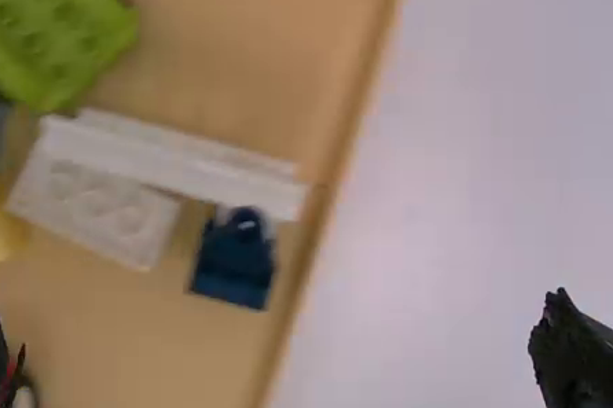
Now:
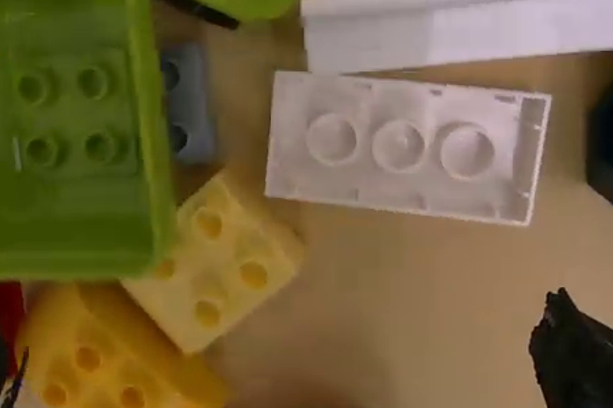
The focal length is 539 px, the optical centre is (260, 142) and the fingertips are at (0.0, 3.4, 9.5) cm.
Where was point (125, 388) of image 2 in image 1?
out of view
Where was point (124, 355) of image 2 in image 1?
out of view
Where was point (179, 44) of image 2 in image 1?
out of view
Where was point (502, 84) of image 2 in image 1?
[169, 192]
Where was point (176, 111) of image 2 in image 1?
out of view
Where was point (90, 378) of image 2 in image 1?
out of view
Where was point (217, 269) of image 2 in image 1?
out of view
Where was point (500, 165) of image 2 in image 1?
[144, 234]
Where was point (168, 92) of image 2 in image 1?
out of view
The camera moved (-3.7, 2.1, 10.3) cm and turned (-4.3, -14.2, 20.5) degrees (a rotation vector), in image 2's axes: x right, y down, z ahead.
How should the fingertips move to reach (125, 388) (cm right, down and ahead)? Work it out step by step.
Same point in image 1: out of view, so can't triangulate
Estimated depth ~ 14.8 cm
Right of the camera = (x - centre x) * depth / focal length = (125 - 260) * 14.8 / 539 = -3.7 cm
Down from the camera = (y - centre y) * depth / focal length = (388 - 142) * 14.8 / 539 = 6.8 cm
Offset = (right, down, depth) - fingertips = (-3.7, 6.8, 14.8) - (0.0, 3.4, 9.5) = (-3.7, 3.4, 5.3) cm
Between the fingers? no
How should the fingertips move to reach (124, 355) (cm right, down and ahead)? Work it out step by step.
Same point in image 1: out of view, so can't triangulate
Estimated depth ~ 14.7 cm
Right of the camera = (x - centre x) * depth / focal length = (124 - 260) * 14.7 / 539 = -3.7 cm
Down from the camera = (y - centre y) * depth / focal length = (355 - 142) * 14.7 / 539 = 5.8 cm
Offset = (right, down, depth) - fingertips = (-3.7, 5.8, 14.7) - (0.0, 3.4, 9.5) = (-3.7, 2.4, 5.2) cm
Between the fingers? no
